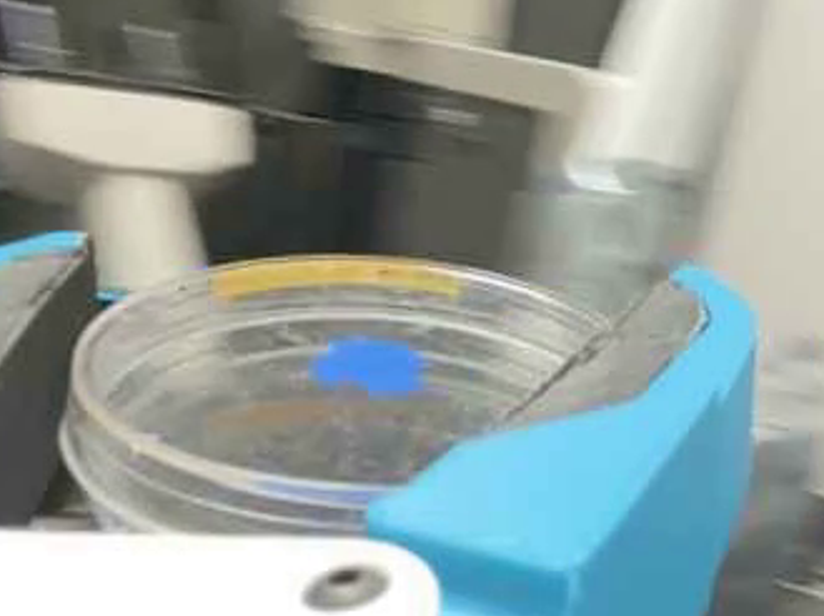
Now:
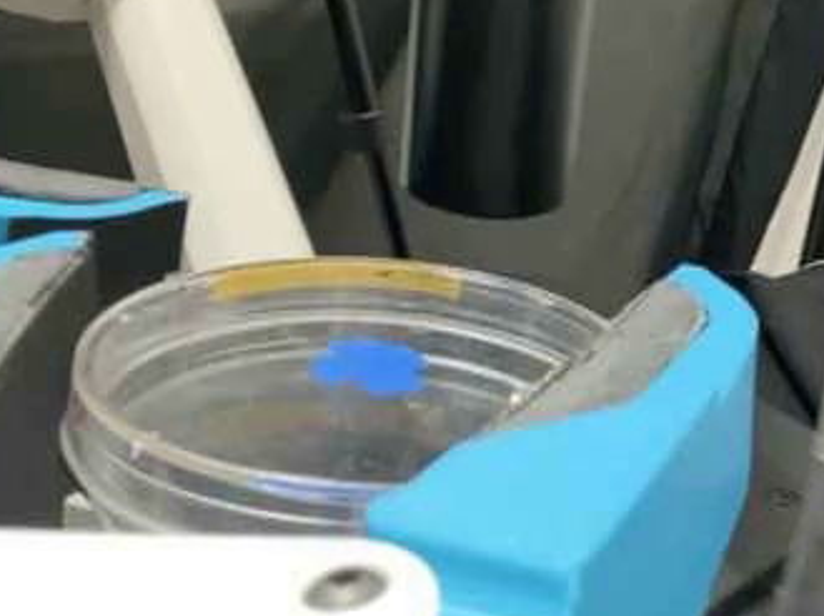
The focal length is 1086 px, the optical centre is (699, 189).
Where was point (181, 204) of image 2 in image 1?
hidden
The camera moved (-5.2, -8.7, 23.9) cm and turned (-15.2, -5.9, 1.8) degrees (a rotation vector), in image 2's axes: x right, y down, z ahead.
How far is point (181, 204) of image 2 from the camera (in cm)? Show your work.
In image 1: hidden, so can't triangulate
Depth ≈ 33.5 cm
